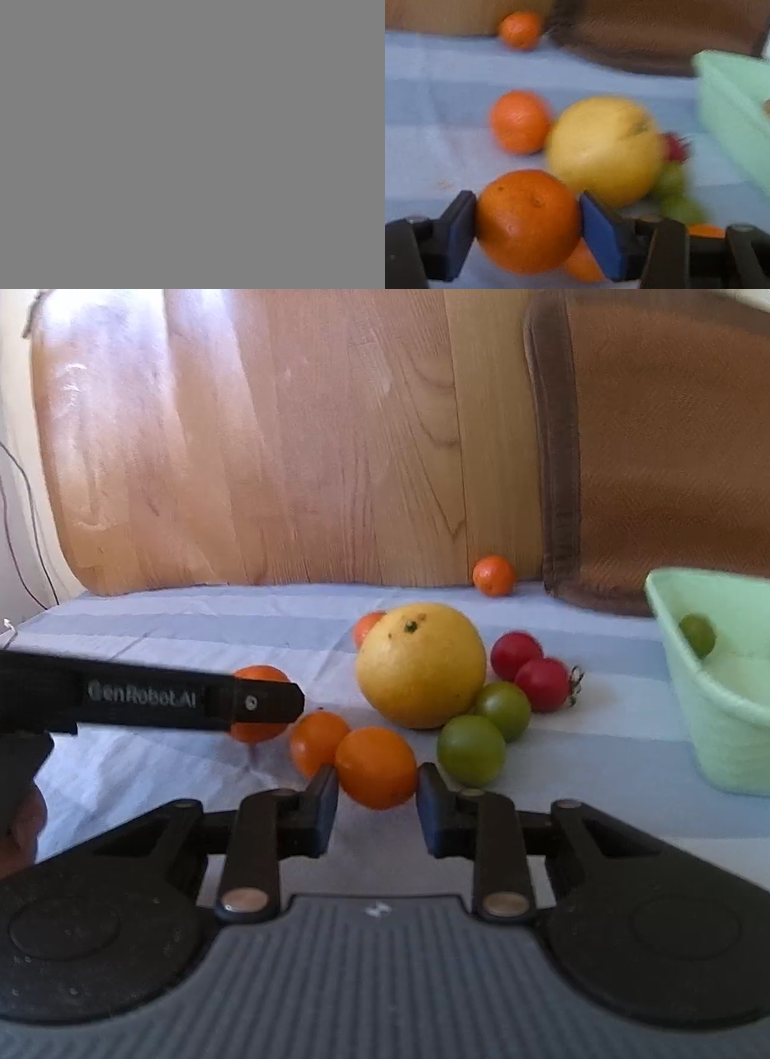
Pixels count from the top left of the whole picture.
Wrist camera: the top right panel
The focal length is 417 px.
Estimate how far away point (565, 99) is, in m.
0.333
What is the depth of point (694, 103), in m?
0.389
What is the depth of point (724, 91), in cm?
30.2
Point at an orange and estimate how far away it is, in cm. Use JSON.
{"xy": [527, 221], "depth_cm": 12.9}
